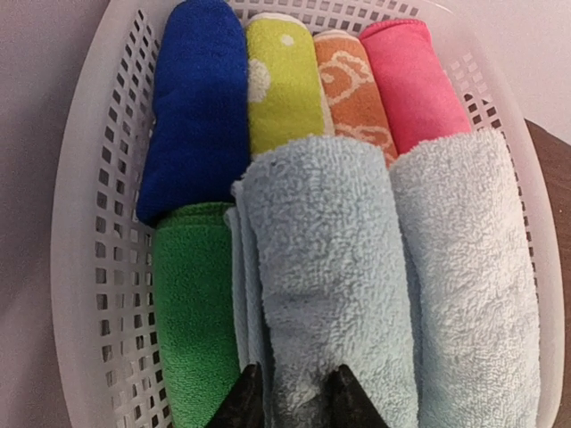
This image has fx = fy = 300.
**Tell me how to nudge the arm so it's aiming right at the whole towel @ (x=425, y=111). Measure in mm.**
Right by 83mm, then up by 82mm.

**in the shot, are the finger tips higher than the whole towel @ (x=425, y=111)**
No.

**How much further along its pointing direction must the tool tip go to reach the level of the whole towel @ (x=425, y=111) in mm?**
125mm.

